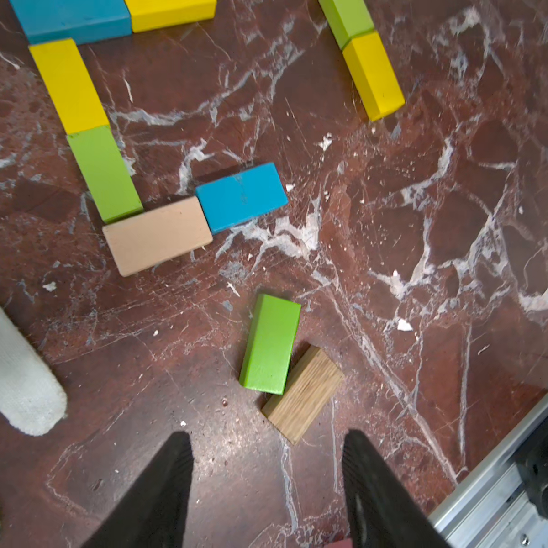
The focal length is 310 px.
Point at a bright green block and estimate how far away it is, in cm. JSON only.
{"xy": [347, 19], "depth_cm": 25.0}
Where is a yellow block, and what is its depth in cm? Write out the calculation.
Position in the image: (66, 81)
Edge pixels: (50, 93), (89, 76)
Apparent size = √((89 − 50)² + (93 − 76)²) = 43 px
True size ≈ 2.4 cm
Depth = focal length × true size ÷ apparent size = 310 × 2.4 ÷ 43 = 17.3 cm
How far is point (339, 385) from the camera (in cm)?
22.8
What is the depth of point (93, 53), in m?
0.197
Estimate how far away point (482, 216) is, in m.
0.312
